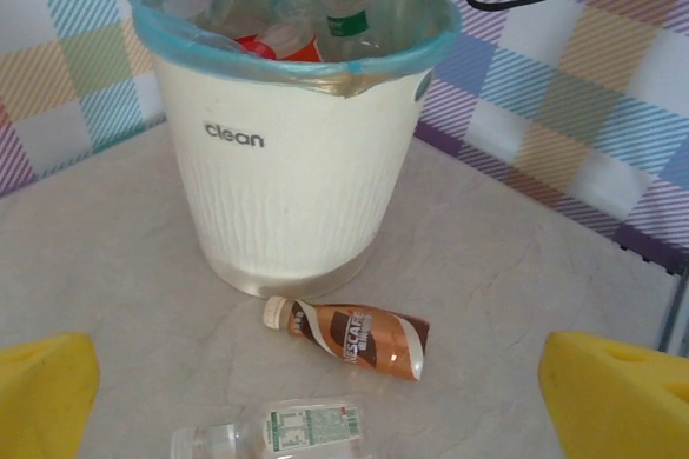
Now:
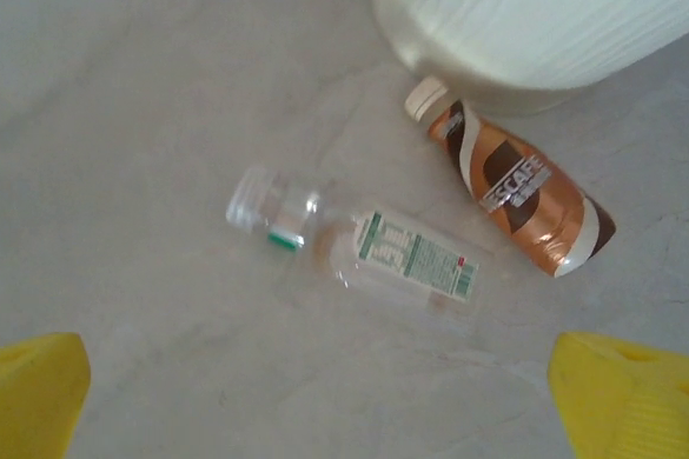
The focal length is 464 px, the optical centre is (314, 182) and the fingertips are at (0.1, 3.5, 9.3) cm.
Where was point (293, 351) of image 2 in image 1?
out of view
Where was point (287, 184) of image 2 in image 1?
[206, 429]
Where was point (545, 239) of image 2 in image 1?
[394, 359]
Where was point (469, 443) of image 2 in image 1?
out of view
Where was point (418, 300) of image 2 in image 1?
[345, 454]
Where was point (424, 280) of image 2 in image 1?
[326, 439]
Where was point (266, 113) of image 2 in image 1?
[171, 387]
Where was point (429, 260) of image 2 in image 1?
[322, 423]
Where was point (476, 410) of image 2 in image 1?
out of view
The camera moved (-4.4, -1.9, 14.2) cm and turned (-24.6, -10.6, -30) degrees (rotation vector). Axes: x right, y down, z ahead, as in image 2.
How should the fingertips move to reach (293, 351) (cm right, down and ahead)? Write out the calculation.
Same point in image 1: out of view, so can't triangulate
Estimated depth ≈ 29.1 cm
Right of the camera = (x − centre x) × depth ÷ focal length = (293 − 314) × 29.1 ÷ 464 = -1.3 cm
Down from the camera = (y − centre y) × depth ÷ focal length = (351 − 182) × 29.1 ÷ 464 = 10.6 cm
From the fingertips = (right, down, depth) − fingertips = (-1.3, 10.6, 29.1) − (0.1, 3.5, 9.3) = (-1.4, 7.1, 19.8) cm
Would the fingertips close on that exact spot? no
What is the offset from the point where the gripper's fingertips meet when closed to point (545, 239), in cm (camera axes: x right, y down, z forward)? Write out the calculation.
Same point in image 1: (394, 359)
Lens distortion: small
Corrected for the turn = (394, 359) rotated by (24.6, 10.6, 30) degrees = (427, 199)
Parallax in x = 427 − 545 = -118 px
Pixels from centre = 427 − 314 = 113 px
Depth = (focal length × move right − pixels from centre × move ahead) ÷ parallax = (464 × (-4.4) − 113 × 14.2) ÷ (-118) = (-2041.6 − 1604.6) ÷ (-118) = -3646.2 ÷ (-118) = 30.9 cm
Right of the camera ≈ 15.6 cm
Down from the camera ≈ 3.8 cm
From the fingertips = (right, down, depth) − fingertips = (15.6, 3.8, 30.9) − (0.1, 3.5, 9.3) = (15.5, 0.3, 21.6) cm
Would the fingertips close on that exact spot? no
